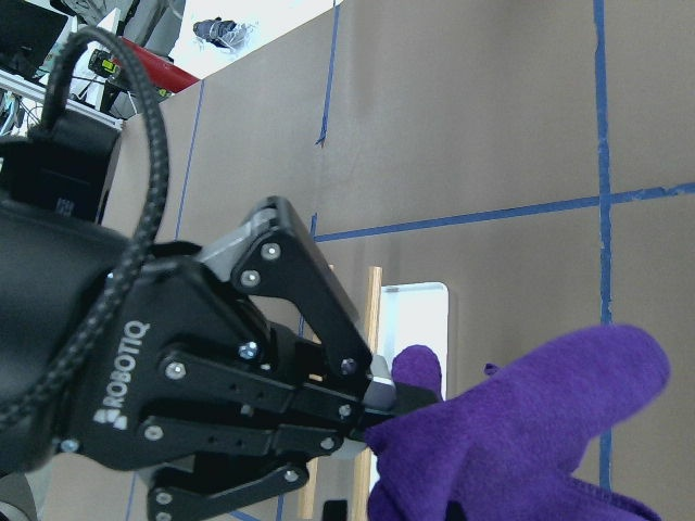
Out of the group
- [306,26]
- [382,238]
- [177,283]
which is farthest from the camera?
[306,26]

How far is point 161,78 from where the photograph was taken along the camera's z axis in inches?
48.70

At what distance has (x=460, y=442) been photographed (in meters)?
0.162

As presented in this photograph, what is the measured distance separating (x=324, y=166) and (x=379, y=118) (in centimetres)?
11.4

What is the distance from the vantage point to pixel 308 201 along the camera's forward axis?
2.527ft

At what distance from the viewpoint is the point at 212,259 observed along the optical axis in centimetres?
15.1

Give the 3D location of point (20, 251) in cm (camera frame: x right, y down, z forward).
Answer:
(-8.6, -0.2, 13.1)

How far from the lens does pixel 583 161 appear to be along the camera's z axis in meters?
0.499

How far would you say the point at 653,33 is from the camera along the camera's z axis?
0.480 meters

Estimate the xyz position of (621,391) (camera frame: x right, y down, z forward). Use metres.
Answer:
(0.094, 0.046, 0.173)

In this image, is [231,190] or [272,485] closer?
[272,485]

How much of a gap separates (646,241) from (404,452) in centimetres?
38.3

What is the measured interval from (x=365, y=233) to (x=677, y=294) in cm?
36.6

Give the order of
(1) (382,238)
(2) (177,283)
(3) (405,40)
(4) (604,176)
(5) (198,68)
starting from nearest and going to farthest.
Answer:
1. (2) (177,283)
2. (4) (604,176)
3. (1) (382,238)
4. (3) (405,40)
5. (5) (198,68)

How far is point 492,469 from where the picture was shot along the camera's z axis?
16.1 centimetres

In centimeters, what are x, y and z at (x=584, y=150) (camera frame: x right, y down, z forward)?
(23.5, -10.8, 50.1)

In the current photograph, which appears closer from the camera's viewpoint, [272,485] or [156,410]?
[156,410]

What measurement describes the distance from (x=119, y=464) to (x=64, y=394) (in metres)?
0.034

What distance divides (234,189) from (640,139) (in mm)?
660

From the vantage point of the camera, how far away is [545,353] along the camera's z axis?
18.4 centimetres

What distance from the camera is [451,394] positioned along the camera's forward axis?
54.2 cm

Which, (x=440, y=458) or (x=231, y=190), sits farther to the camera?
(x=231, y=190)

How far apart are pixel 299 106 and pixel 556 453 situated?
761mm
